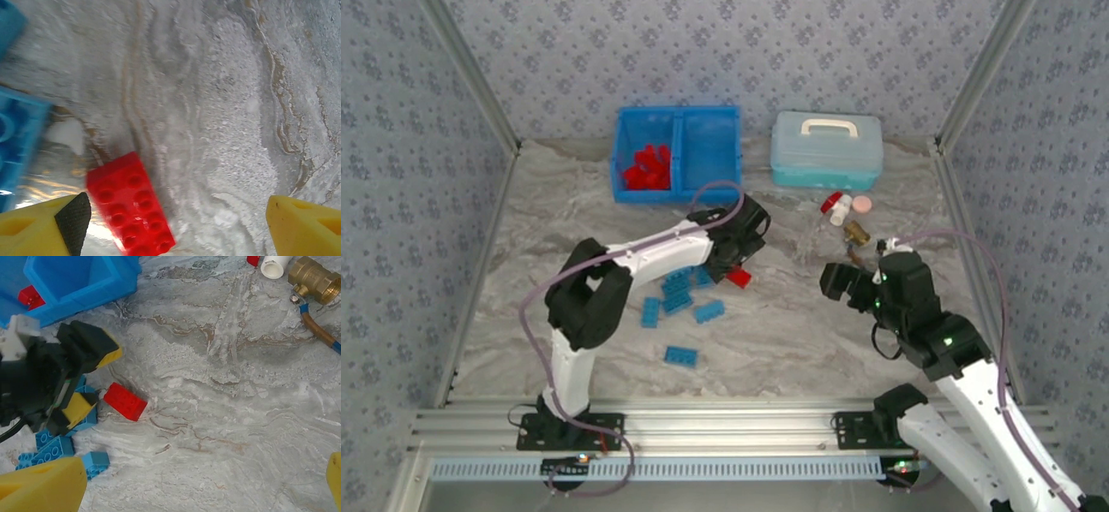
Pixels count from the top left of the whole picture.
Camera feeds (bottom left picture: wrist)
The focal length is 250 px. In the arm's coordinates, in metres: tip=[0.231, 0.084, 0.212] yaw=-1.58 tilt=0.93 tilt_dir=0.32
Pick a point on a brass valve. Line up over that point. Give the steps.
Brass valve: at (315, 281)
Where the gripper would land: (283, 476)
Offset right in the image ≈ 0.072 m
Offset up in the image ≈ 0.205 m
Image right, in the arm's axes = (cos(yaw), sin(yaw)) = (cos(-1.58), sin(-1.58)) = (-0.009, -1.000)
Image up, in the arm's axes = (-sin(yaw), cos(yaw)) = (1.000, -0.009)
Move = offset right · image right + offset up · image up = 0.072 · (-0.009, -1.000) + 0.205 · (1.000, -0.009) = (0.204, -0.074) m
Goal = tip + move = (0.231, 0.084) + (0.204, -0.074) = (0.435, 0.010) m
Distance to move = √(0.204² + (-0.074)²) = 0.217 m
Already lined up (within 0.02 m)? 0.217 ≥ 0.02, so no
